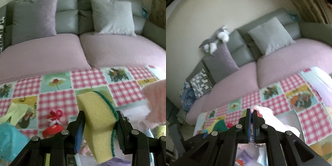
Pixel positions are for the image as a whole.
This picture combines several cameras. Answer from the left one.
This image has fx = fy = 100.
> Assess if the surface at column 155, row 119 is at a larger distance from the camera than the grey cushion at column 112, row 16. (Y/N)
N
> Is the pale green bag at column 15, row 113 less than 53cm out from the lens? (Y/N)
Y
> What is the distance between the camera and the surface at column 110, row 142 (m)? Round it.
0.10m, roughly.
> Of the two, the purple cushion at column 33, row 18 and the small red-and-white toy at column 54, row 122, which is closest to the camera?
It looks like the small red-and-white toy is nearer.
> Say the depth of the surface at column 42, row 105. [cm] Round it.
That's 29cm.
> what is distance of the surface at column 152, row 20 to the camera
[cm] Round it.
About 101cm.
